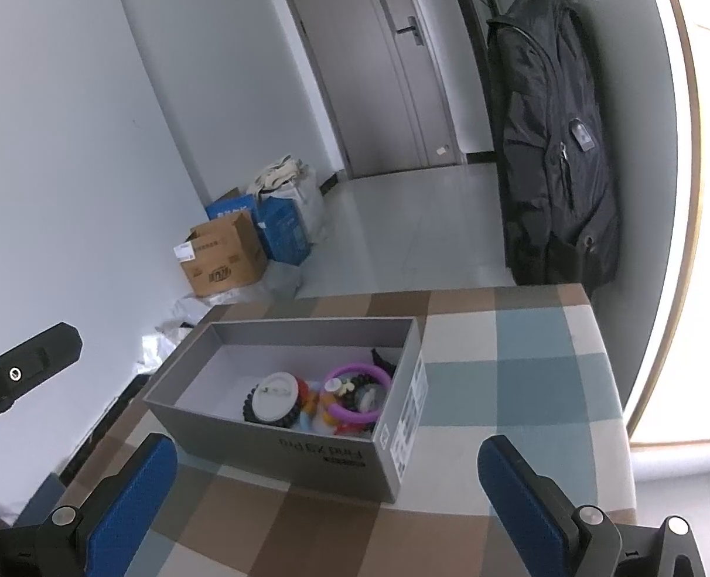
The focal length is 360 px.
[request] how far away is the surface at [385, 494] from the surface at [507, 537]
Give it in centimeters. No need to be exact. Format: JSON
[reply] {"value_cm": 7}
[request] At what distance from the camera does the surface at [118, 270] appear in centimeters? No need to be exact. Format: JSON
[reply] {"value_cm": 100}
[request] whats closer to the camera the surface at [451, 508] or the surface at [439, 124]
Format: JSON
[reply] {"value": "surface at [451, 508]"}
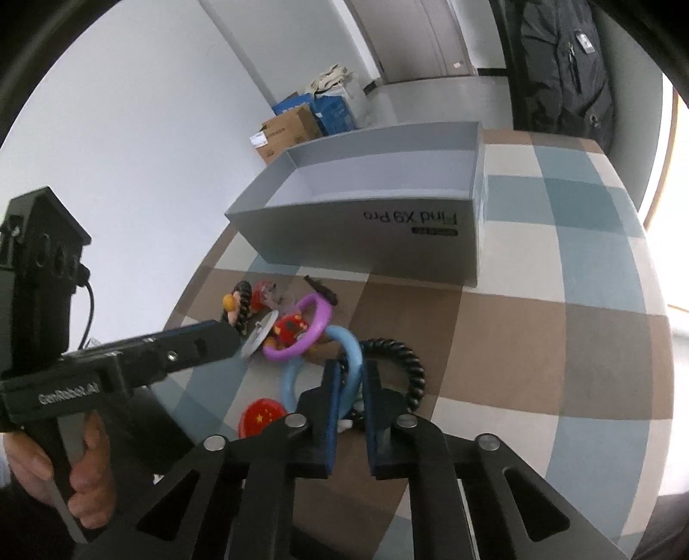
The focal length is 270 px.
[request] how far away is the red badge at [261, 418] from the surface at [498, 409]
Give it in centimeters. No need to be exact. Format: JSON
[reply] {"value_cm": 13}
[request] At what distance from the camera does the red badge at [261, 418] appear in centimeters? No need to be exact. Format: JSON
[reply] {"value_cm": 14}
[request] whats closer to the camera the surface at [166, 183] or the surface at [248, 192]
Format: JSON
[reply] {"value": "surface at [248, 192]"}
